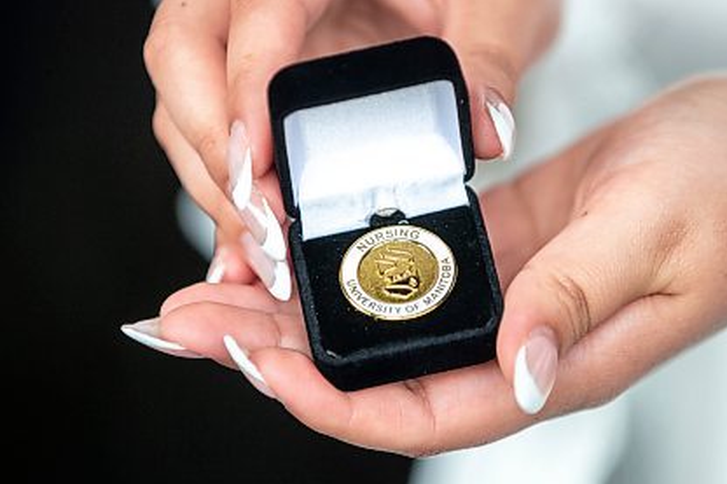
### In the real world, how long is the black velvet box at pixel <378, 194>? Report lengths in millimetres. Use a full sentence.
In real life, the black velvet box at pixel <378, 194> is about 71 millimetres long.

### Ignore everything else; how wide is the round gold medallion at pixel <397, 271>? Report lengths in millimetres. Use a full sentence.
Measured across, the round gold medallion at pixel <397, 271> comes to 25 millimetres.

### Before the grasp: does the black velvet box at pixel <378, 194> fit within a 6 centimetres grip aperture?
Yep.

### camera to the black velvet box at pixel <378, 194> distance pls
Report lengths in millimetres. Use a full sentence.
The z-distance from the camera to the black velvet box at pixel <378, 194> is 466 millimetres.

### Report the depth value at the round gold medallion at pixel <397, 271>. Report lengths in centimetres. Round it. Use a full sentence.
The round gold medallion at pixel <397, 271> sits 44 centimetres from the camera.

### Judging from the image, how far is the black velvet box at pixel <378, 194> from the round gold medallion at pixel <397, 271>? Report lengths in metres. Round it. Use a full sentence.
Between the black velvet box at pixel <378, 194> and the round gold medallion at pixel <397, 271>, the distance is 0.03 metres.

